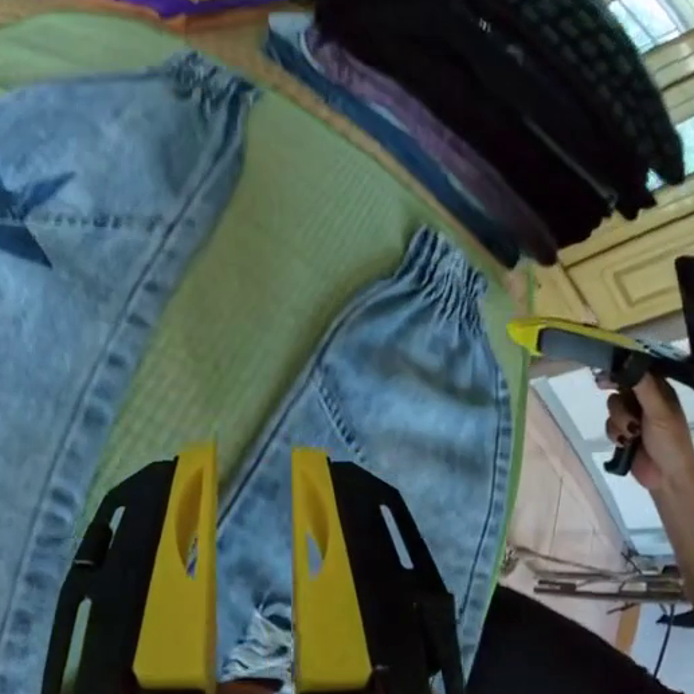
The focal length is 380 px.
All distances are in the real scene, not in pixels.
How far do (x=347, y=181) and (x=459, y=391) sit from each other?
225 mm

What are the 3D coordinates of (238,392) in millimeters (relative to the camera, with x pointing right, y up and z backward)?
(-62, -25, -212)

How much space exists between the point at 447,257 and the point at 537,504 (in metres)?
1.59

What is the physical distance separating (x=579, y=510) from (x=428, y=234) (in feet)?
7.07

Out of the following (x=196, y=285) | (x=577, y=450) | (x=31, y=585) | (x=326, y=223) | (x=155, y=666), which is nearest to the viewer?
(x=155, y=666)

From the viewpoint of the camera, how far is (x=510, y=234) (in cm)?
50.2

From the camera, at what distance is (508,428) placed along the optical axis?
342 millimetres

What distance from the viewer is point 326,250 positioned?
12.16 inches

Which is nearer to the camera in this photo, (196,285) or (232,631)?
(232,631)

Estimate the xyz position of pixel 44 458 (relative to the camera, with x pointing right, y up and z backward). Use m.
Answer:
(-0.142, -0.045, -0.134)

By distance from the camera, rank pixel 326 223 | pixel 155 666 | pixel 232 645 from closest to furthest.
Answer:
pixel 155 666 < pixel 232 645 < pixel 326 223

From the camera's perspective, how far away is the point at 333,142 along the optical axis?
1.305ft

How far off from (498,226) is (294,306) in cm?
36.6

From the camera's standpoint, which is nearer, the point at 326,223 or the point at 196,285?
the point at 196,285

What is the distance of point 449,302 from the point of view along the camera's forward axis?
1.186 feet

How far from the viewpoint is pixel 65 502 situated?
0.13 meters

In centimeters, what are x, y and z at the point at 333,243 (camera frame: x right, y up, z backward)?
(-0.8, 8.6, -31.7)

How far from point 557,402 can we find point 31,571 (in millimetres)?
2010

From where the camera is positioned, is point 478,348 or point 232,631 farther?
point 478,348

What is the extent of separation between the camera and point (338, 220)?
33.6 centimetres

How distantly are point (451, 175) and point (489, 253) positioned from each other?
0.11 m

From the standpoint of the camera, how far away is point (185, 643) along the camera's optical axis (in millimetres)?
48

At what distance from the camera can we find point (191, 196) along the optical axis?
24.4 cm
